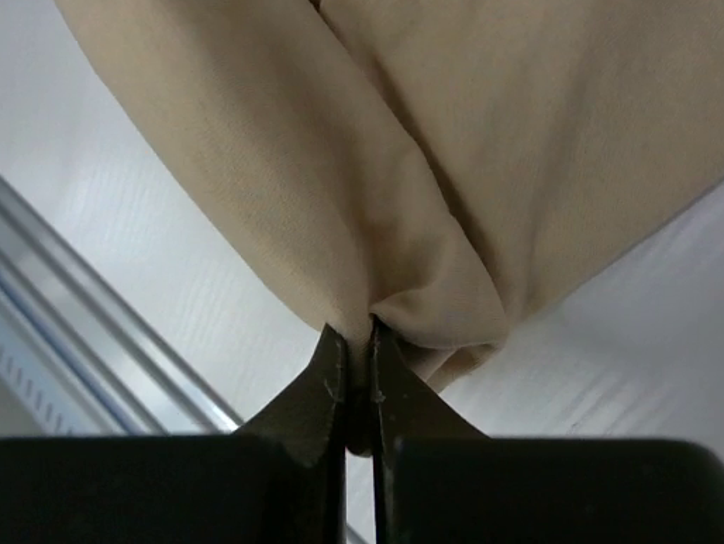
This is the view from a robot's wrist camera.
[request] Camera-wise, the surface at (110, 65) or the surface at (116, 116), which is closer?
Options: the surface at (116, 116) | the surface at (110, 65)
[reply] the surface at (110, 65)
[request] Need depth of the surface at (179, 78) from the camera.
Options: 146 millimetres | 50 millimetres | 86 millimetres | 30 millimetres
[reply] 146 millimetres
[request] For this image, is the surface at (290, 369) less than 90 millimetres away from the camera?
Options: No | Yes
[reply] No
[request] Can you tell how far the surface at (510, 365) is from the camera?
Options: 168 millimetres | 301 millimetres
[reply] 168 millimetres
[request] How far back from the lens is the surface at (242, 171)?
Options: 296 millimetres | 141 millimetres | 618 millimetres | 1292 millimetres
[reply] 141 millimetres
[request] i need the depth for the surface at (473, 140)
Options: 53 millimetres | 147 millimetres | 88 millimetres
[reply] 147 millimetres
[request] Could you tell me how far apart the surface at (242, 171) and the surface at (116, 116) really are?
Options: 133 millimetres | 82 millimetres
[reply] 133 millimetres
